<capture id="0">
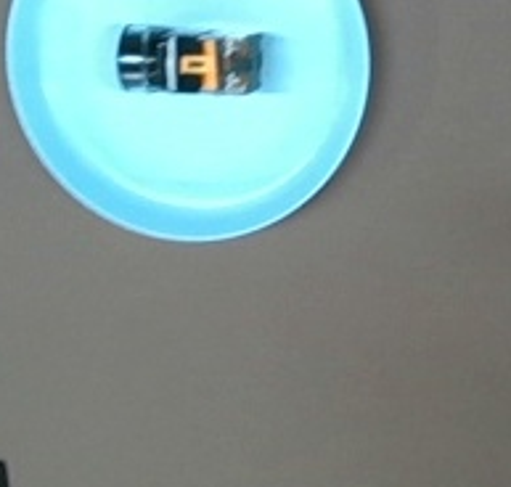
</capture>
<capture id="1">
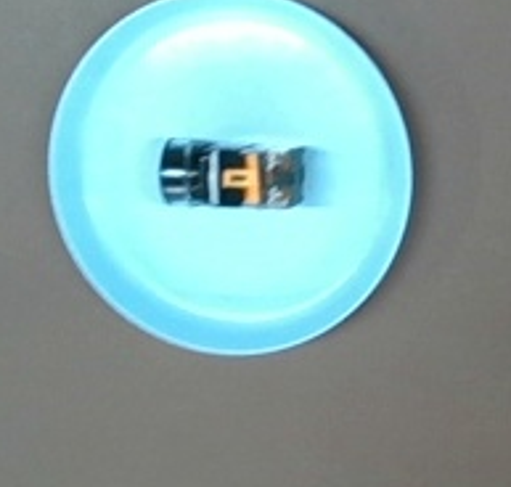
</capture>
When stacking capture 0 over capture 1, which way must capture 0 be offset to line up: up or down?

Down

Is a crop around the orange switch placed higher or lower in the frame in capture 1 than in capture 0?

Lower

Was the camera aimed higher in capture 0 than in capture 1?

No

